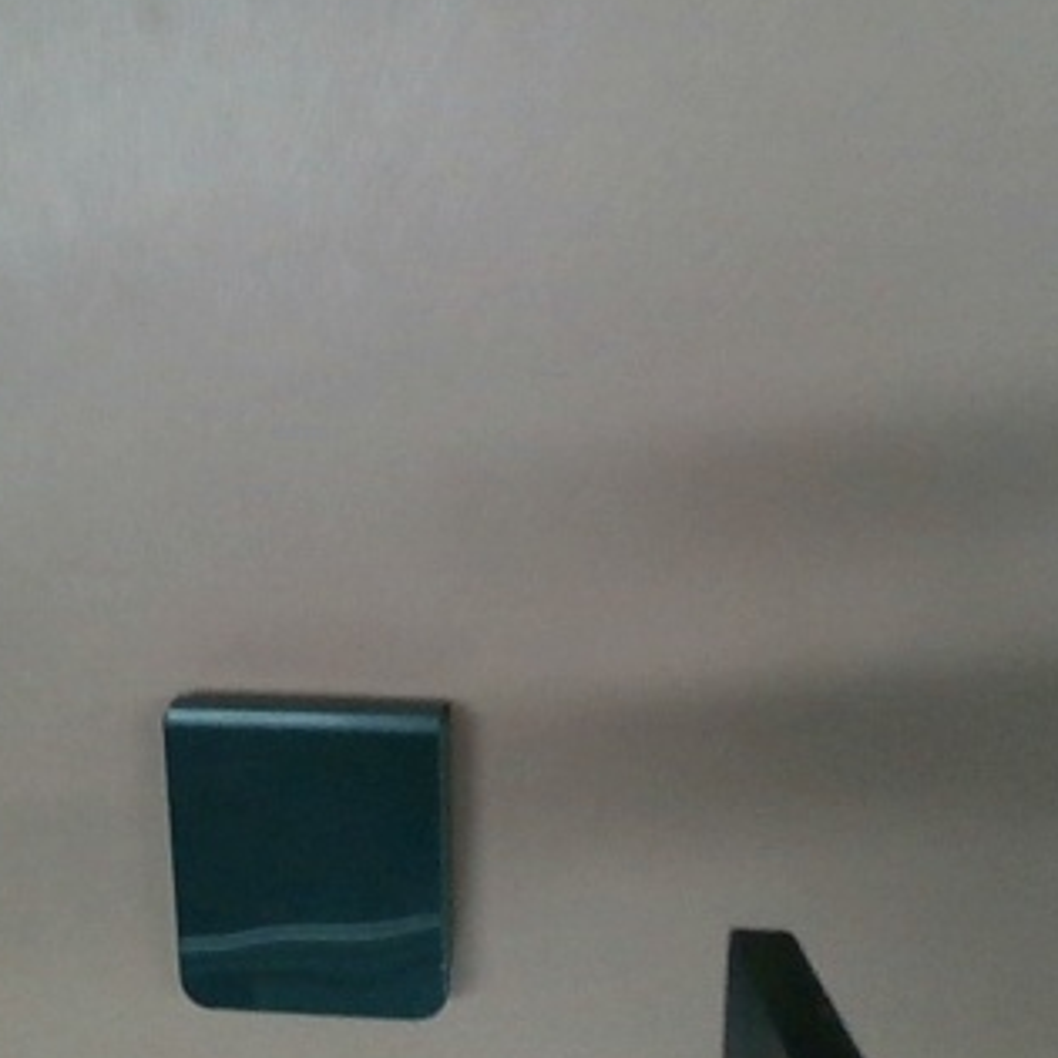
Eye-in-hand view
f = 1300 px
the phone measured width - 7 cm
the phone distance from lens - 33 cm
